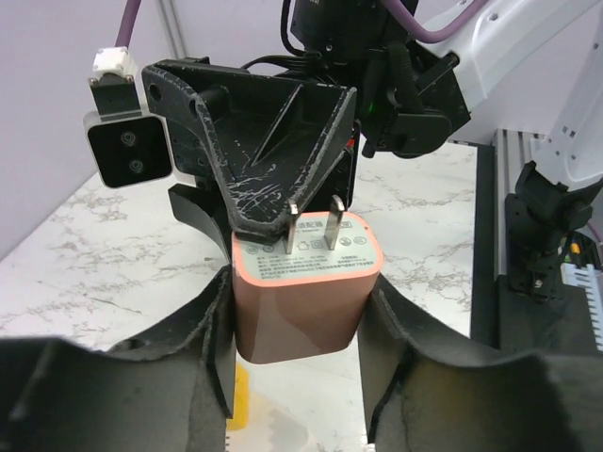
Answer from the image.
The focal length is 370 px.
<question>how far away is pixel (115, 374) from pixel (137, 294)
A. 538 mm
B. 303 mm
C. 955 mm</question>
<answer>A</answer>
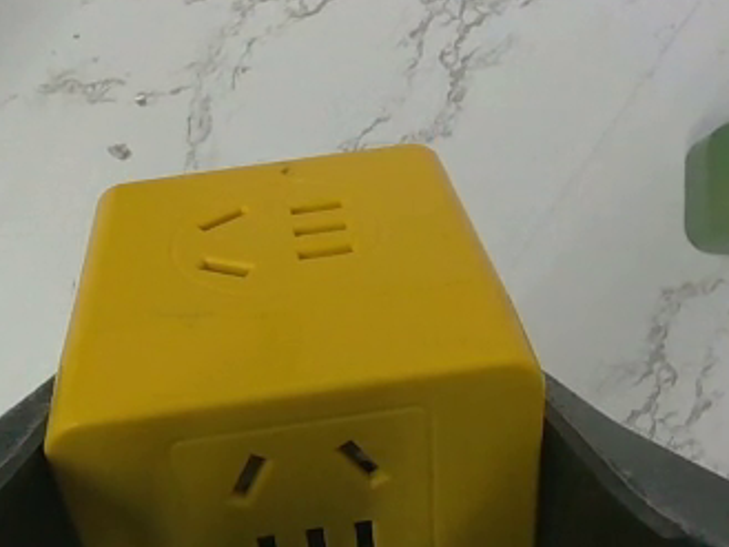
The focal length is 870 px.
<question>how far away is pixel (122, 375) from pixel (424, 249)
A. 26 mm
B. 44 mm
C. 127 mm
D. 75 mm</question>
<answer>B</answer>
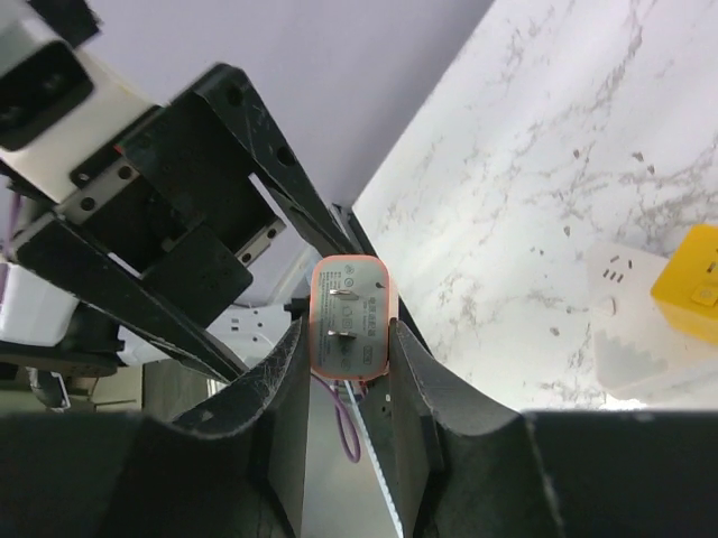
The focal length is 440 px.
<question>how far away is pixel (453, 135) from pixel (288, 510)
A. 602 mm
B. 1100 mm</question>
<answer>A</answer>
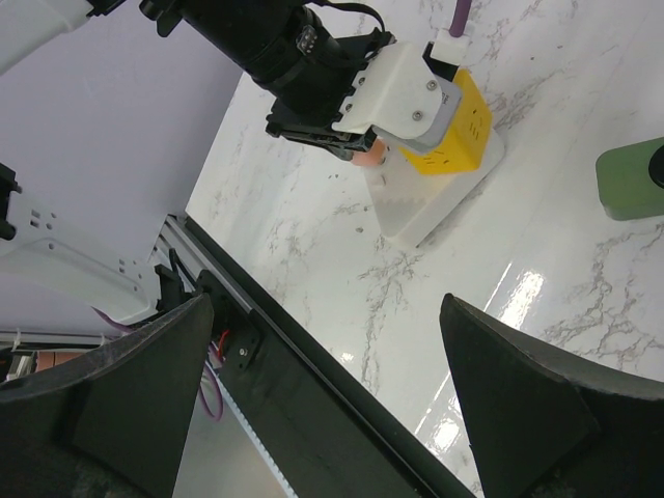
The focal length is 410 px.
<question>how far away is pixel (107, 382) from pixel (287, 382)
A. 432 mm
B. 696 mm</question>
<answer>A</answer>
